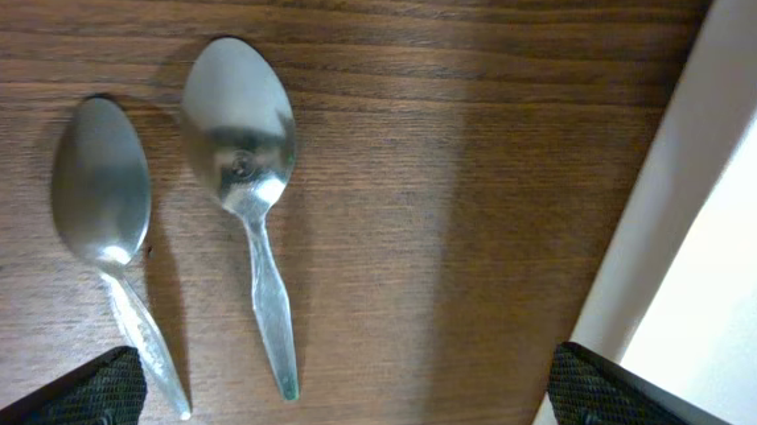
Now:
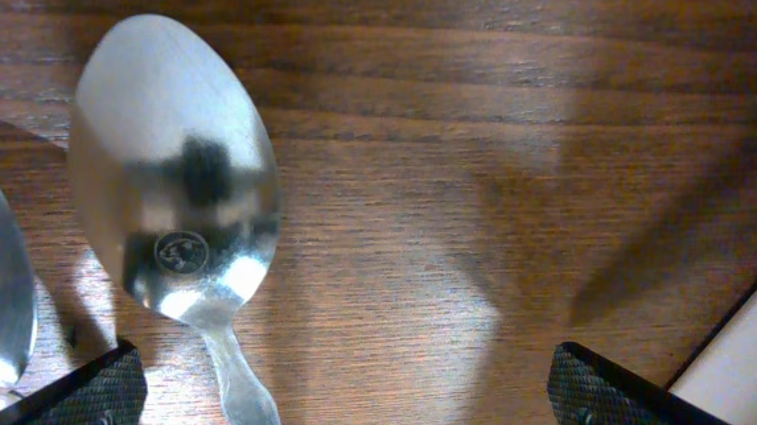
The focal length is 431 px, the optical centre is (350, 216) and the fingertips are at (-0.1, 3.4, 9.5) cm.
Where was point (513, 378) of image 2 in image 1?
[461, 302]
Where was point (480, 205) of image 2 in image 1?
[419, 155]
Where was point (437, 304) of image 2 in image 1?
[399, 232]
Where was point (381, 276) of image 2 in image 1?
[359, 209]
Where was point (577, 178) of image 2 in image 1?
[480, 138]
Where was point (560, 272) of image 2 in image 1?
[481, 209]
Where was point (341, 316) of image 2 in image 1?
[333, 240]
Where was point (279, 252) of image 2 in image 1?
[293, 188]
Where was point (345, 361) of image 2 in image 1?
[337, 281]
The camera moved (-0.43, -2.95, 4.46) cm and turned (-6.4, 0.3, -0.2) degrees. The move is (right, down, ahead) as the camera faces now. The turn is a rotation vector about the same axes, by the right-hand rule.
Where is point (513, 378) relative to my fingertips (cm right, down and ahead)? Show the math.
In image 1: (461, 302)
Lens distortion: small
With the camera's turn undone = (461, 302) rotated by (6.4, -0.3, 0.2) degrees = (457, 253)
Parallax in y = 253 − 378 = -125 px
Pixels from centre = 253 − 216 = 37 px
Depth = (focal length × move down − pixels from centre × move ahead) ÷ parallax = (431 × (-2.95) − 37 × 4.46) ÷ (-125) = (-1271.45 − 165.02) ÷ (-125) = -1436.47 ÷ (-125) = 11.5 cm
Right of the camera = (x − centre x) × depth ÷ focal length = (513 − 350) × 11.5 ÷ 431 = 4.3 cm
Down from the camera = (y − centre y) × depth ÷ focal length = (378 − 216) × 11.5 ÷ 431 = 4.3 cm
Offset = (right, down, depth) − fingertips = (4.3, 4.3, 11.5) − (-0.1, 3.4, 9.5) = (4.4, 0.9, 2.0) cm
Would the fingertips close on that exact spot? maybe
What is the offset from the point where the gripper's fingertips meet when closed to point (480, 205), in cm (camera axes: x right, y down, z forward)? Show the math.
In image 1: (419, 155)
Lens distortion: small
With the camera's turn undone = (419, 155) rotated by (6.4, -0.3, 0.2) degrees = (419, 105)
Parallax in y = 105 − 205 = -100 px
Pixels from centre = 105 − 216 = -111 px
Depth = (focal length × move down − pixels from centre × move ahead) ÷ parallax = (431 × (-2.95) − (-111) × 4.46) ÷ (-100) = (-1271.45 − (-495.06)) ÷ (-100) = -776.39 ÷ (-100) = 7.8 cm
Right of the camera = (x − centre x) × depth ÷ focal length = (480 − 350) × 7.8 ÷ 431 = 2.4 cm
Down from the camera = (y − centre y) × depth ÷ focal length = (205 − 216) × 7.8 ÷ 431 = -0.2 cm
Offset = (right, down, depth) − fingertips = (2.4, -0.2, 7.8) − (-0.1, 3.4, 9.5) = (2.5, -3.6, -1.7) cm
Would the fingertips close on that exact spot? no
